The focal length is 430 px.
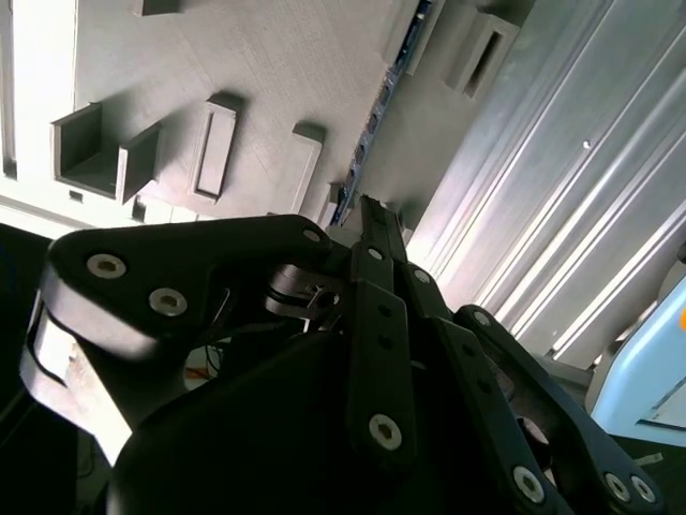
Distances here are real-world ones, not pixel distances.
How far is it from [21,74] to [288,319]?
0.759 feet

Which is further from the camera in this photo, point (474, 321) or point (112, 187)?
point (112, 187)

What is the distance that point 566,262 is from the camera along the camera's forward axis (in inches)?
11.12

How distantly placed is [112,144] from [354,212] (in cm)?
16.7

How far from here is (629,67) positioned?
0.218 meters

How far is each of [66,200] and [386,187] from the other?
20.5cm

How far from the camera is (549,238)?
0.898 ft

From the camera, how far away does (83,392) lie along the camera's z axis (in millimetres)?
74

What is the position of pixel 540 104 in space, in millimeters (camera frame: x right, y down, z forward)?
(109, -82, 230)

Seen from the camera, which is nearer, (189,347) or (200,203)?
(189,347)

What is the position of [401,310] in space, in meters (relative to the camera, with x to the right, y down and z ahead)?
(0.014, 0.013, 0.099)

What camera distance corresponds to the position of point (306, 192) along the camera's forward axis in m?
0.246

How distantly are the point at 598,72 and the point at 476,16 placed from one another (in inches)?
2.96

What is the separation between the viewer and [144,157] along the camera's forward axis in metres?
0.229

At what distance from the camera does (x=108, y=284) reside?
0.071 meters

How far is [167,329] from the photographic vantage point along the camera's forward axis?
0.228 feet

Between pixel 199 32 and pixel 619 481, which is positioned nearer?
pixel 619 481
